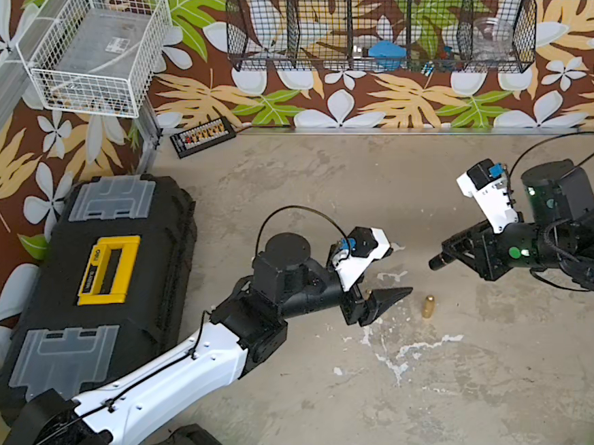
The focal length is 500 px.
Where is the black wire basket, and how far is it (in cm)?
(321, 16), 99.5 cm
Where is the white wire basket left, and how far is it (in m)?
(97, 51), 0.869 m
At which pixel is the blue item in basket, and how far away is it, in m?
(389, 55), 0.956 m
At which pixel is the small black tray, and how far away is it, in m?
(198, 136), 1.192 m
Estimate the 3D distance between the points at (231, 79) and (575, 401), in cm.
95.4
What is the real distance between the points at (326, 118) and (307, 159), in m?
0.13
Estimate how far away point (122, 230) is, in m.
0.84
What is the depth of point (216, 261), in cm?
100.8
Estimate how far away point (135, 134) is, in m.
1.21
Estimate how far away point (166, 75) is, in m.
1.14
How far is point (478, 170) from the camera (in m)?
0.64
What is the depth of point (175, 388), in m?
0.50
